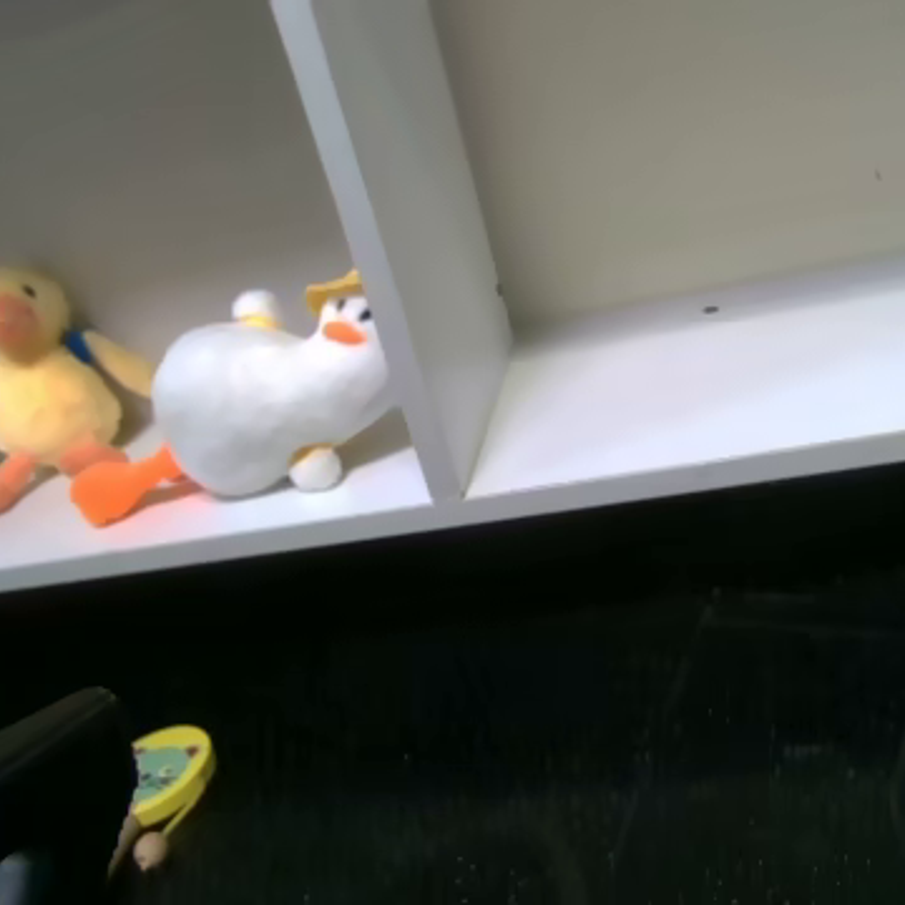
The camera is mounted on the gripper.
For a vector drawn from the yellow duck plush at 21,378 to the white goose plush at 260,398 in image coordinates, does its horizontal component point right or left?

Right.

Which way would you flick the white goose plush at 260,398, right or left from the camera's view, to widen its gap to the yellow duck plush at 21,378?

Right.

